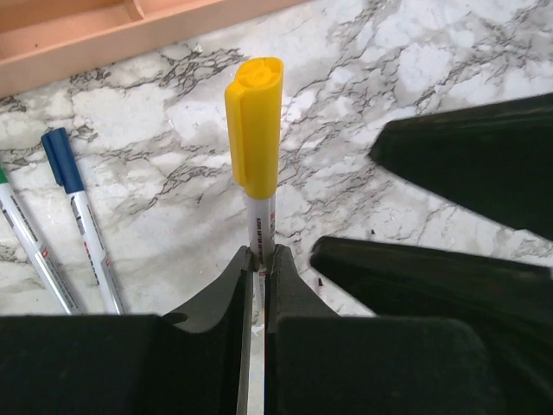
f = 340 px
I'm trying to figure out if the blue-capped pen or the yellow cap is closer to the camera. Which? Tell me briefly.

Looks like the yellow cap.

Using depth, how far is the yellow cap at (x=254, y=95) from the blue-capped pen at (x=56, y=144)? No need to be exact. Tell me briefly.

I'd say 19 cm.

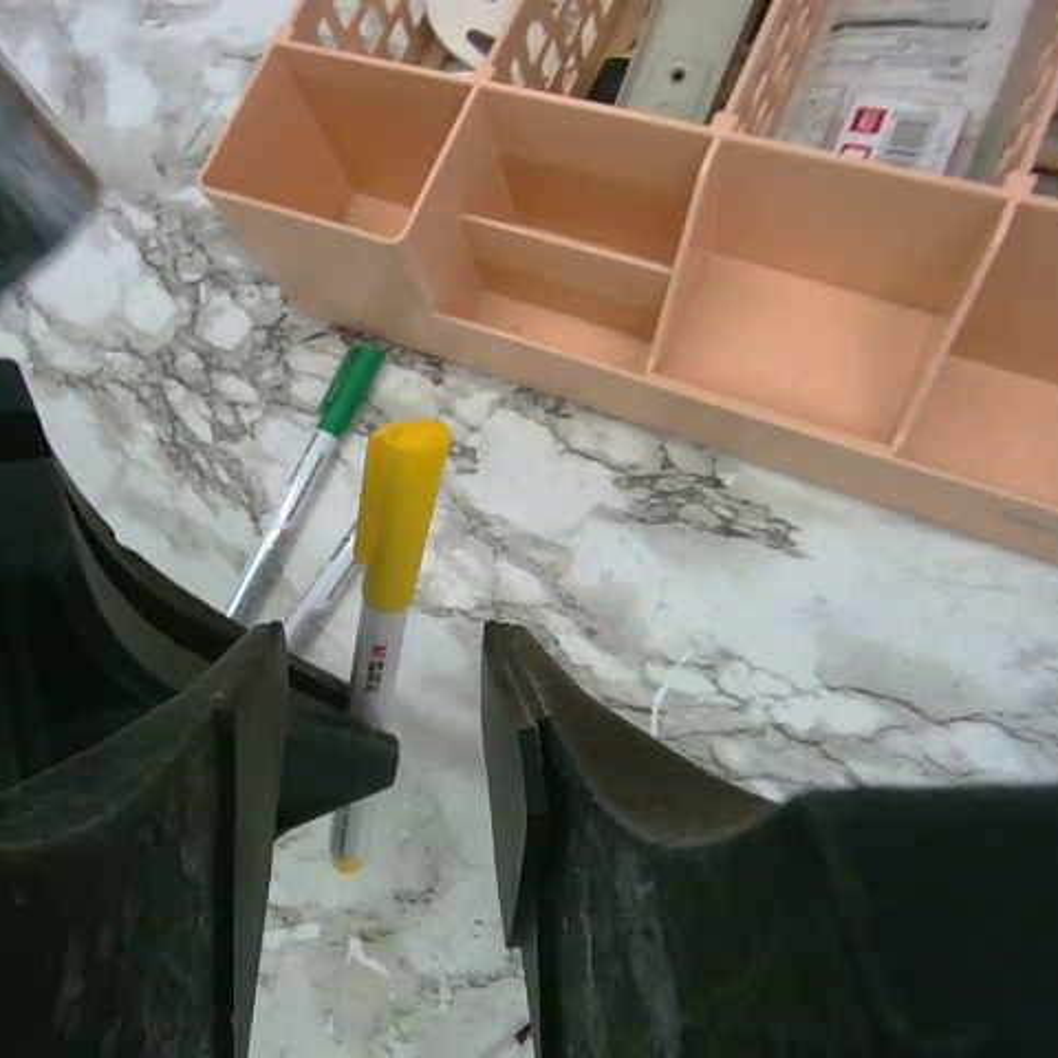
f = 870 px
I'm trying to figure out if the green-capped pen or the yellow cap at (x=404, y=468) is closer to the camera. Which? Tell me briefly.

Looks like the yellow cap.

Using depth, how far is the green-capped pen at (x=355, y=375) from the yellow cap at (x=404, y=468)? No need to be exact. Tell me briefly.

I'd say 21 cm.

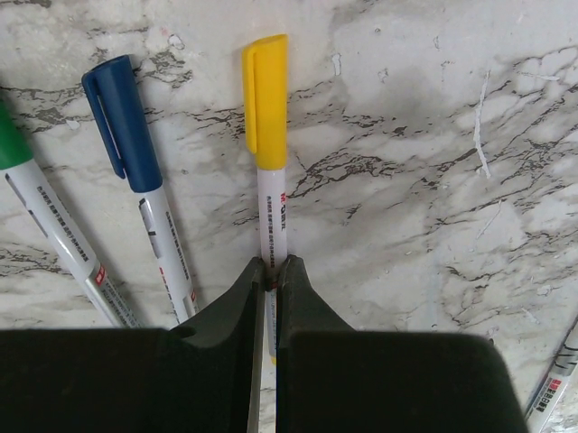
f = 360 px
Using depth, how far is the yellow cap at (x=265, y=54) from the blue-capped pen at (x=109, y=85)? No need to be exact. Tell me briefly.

I'd say 5 cm.

